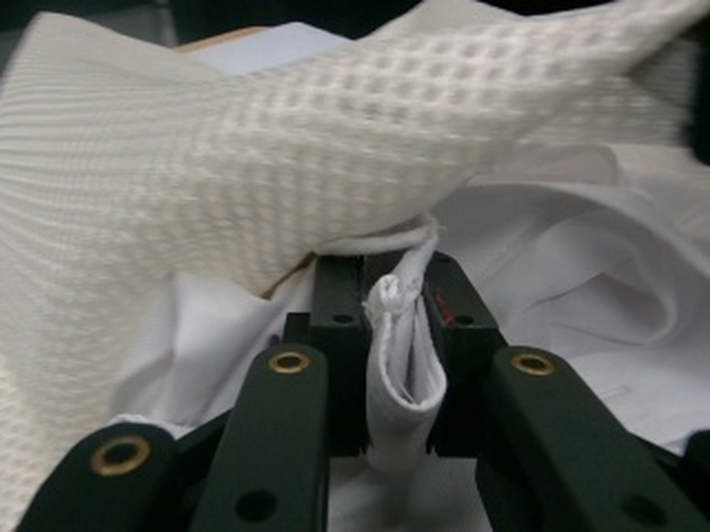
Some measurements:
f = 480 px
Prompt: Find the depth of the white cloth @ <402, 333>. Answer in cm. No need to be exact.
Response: Roughly 8 centimeters.

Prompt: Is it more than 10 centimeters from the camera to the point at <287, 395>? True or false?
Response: false

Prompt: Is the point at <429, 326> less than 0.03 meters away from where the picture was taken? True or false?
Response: false

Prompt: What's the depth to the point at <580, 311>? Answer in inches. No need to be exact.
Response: It's 5 inches away.

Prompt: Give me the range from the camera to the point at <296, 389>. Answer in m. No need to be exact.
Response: Somewhere near 0.06 meters.

